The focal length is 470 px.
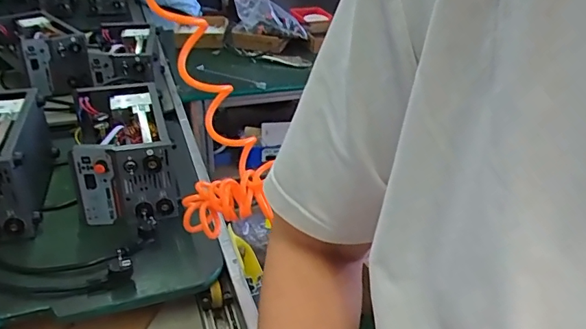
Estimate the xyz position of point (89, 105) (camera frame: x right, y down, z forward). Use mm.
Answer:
(-407, -117, 948)

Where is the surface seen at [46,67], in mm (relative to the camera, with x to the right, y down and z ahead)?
(-652, -257, 1253)

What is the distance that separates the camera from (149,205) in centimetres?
85.3

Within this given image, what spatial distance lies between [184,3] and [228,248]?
1892mm

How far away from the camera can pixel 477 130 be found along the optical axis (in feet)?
0.629

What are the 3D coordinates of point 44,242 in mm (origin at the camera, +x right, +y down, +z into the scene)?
(-418, 131, 799)

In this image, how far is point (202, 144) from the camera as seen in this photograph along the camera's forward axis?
4.778 ft

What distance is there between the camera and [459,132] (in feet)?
0.652

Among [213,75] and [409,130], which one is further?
[213,75]

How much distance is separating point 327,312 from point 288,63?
1.384 m

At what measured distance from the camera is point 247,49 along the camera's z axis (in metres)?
1.728

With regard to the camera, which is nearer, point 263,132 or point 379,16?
point 379,16

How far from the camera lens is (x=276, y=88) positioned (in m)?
1.483

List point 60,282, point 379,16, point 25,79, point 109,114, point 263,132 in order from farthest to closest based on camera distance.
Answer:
point 263,132 → point 25,79 → point 109,114 → point 60,282 → point 379,16

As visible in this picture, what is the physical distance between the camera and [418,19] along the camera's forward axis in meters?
0.214

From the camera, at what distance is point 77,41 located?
127.0 cm

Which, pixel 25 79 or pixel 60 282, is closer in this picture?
pixel 60 282

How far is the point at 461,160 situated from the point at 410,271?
65mm

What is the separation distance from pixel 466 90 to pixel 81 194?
75.9 cm

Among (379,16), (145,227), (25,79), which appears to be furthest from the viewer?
(25,79)

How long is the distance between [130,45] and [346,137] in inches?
48.79

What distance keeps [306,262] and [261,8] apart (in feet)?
5.015

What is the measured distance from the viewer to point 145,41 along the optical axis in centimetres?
138.3
